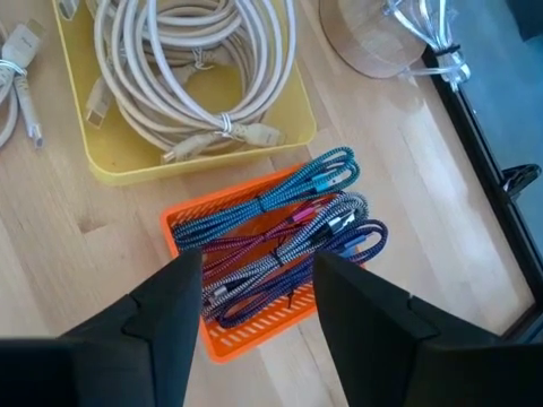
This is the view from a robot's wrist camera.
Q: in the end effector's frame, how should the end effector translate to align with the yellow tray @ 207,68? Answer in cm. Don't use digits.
Left: three centimetres, up: five centimetres

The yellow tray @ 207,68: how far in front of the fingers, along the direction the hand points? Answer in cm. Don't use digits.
Twenty-seven centimetres

